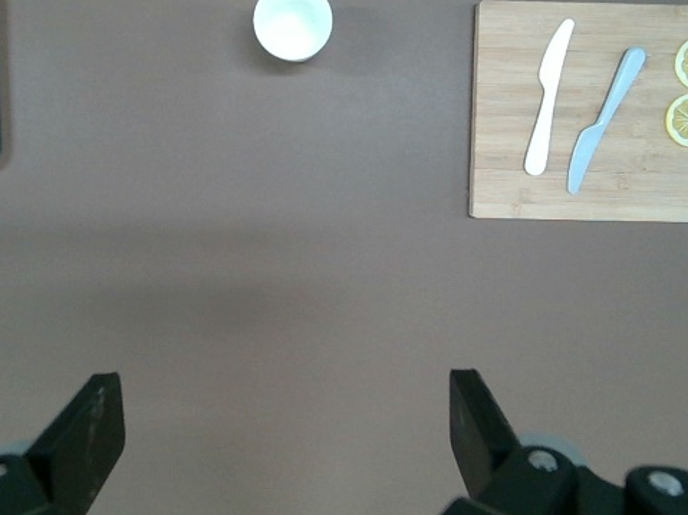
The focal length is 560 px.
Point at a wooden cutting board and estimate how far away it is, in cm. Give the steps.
Pixel: (642, 177)
Edge pixels: (621, 219), (626, 4)
Size in pixels = sqrt((626 - 621)**2 + (219 - 4)**2) = 215 px
Actual size ~ 23.7 cm
Distance from the camera = focal length * actual size / size in pixels = 560 * 23.7 / 215 = 61.7 cm
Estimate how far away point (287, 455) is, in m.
0.65
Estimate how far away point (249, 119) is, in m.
0.62
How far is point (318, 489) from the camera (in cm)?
64.7
